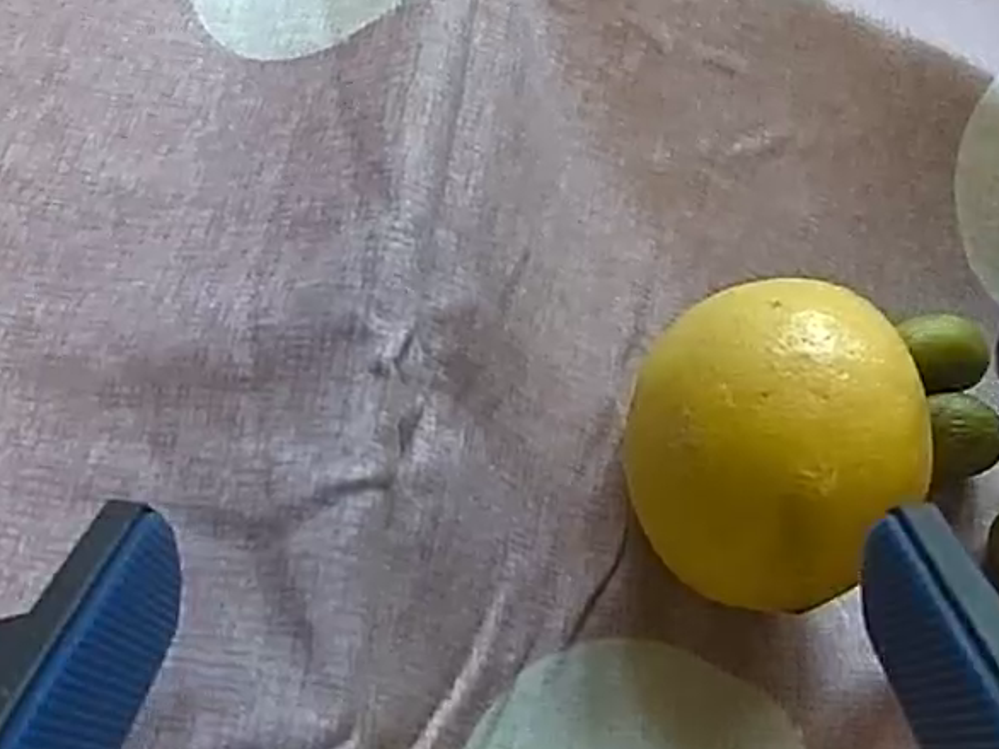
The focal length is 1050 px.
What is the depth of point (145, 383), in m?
0.15
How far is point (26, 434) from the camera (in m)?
0.14
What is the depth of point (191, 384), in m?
0.15
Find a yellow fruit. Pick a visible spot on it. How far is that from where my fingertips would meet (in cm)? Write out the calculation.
Where the fingertips would meet: at (531, 516), depth ≈ 13.1 cm
Yellow fruit: at (781, 408), depth ≈ 15.0 cm
Ahead = object depth - fingertip depth = 15.0 - 13.1 = 1.9 cm
Right of the fingertips ≈ 3.7 cm
Down from the fingertips ≈ -1.1 cm
Total distance = sqrt(ahead^2 + right^2 + down^2) = sqrt(1.9^2 + 3.7^2 + (-1.1)^2) = 4.3 cm
